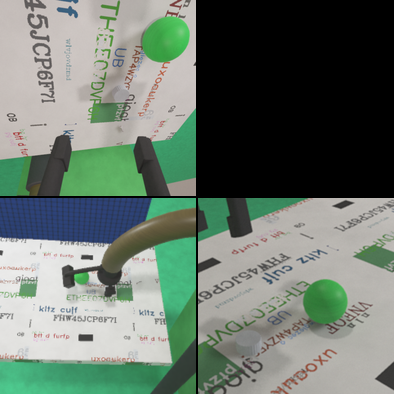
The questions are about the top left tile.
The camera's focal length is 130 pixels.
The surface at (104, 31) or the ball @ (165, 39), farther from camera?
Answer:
surface at (104, 31)
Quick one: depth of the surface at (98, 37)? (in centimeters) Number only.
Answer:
18.7
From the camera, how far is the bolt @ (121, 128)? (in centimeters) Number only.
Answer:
32.6
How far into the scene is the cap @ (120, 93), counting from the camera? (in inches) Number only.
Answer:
9.6
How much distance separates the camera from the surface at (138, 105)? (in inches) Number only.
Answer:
11.7
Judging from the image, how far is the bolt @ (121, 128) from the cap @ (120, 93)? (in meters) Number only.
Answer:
0.119
